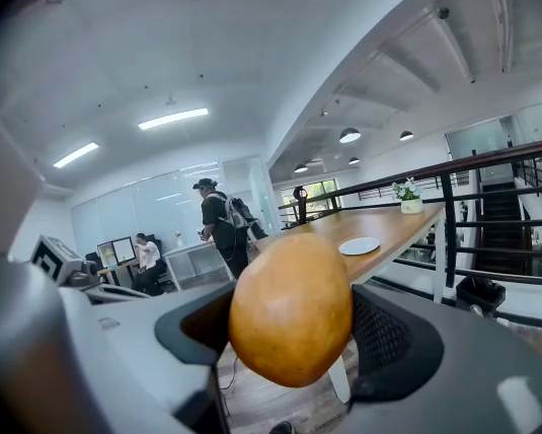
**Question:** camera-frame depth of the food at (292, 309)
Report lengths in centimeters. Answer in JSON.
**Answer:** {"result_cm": 6.1}

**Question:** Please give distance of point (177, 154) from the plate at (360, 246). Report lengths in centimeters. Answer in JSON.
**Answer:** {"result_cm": 373.2}

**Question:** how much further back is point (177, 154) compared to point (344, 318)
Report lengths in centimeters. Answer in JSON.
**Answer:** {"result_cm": 291.5}

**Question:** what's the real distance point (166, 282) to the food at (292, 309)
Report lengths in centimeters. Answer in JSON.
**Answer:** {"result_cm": 368.8}

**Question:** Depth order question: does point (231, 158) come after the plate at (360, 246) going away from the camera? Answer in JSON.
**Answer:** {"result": true}

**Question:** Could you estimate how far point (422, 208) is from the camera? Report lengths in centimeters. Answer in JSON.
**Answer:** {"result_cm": 54.6}

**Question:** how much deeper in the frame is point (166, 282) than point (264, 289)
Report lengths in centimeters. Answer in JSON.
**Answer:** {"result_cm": 269.4}

